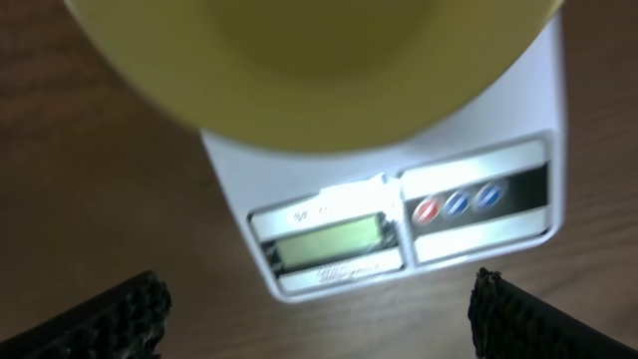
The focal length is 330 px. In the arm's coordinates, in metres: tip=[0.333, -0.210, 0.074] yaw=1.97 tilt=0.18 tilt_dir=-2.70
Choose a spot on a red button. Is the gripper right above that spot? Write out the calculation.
Red button: at (429, 208)
Where the gripper would land: (320, 215)
Gap right in the picture ≈ 0.052 m
Gap up in the picture ≈ 0.004 m
Picture right, in the arm's axes = (cos(yaw), sin(yaw)) = (cos(1.97), sin(1.97)) = (-0.389, 0.921)
Picture up, in the arm's axes = (-sin(yaw), cos(yaw)) = (-0.921, -0.389)
Move = gap right × picture right + gap up × picture up = 0.052 × (-0.389, 0.921) + 0.004 × (-0.921, -0.389) = (-0.024, 0.046) m
New position = tip + move = (0.333, -0.210) + (-0.024, 0.046) = (0.309, -0.164) m
Distance to move = √((-0.024)² + 0.046²) = 0.052 m
Lined up (within 0.02 m)? 0.052 ≥ 0.02, so no
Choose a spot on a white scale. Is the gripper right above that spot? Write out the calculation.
White scale: at (355, 219)
Where the gripper would land: (320, 215)
Gap right in the picture ≈ 0.016 m
Gap up in the picture ≈ -0.003 m
Picture right, in the arm's axes = (cos(yaw), sin(yaw)) = (cos(1.97), sin(1.97)) = (-0.389, 0.921)
Picture up, in the arm's axes = (-sin(yaw), cos(yaw)) = (-0.921, -0.389)
Move = gap right × picture right + gap up × picture up = 0.016 × (-0.389, 0.921) + (-0.003) × (-0.921, -0.389) = (-0.003, 0.016) m
New position = tip + move = (0.333, -0.210) + (-0.003, 0.016) = (0.330, -0.194) m
Distance to move = √((-0.003)² + 0.016²) = 0.016 m
Lined up (within 0.02 m)? 0.016 < 0.02, so yes
